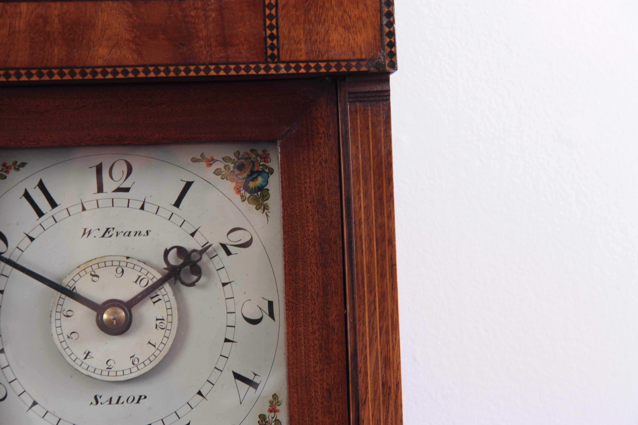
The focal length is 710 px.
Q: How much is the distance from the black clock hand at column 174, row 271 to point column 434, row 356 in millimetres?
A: 232 mm
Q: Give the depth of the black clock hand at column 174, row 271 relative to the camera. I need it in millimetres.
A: 415 mm
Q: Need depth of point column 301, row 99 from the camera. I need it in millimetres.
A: 396 mm
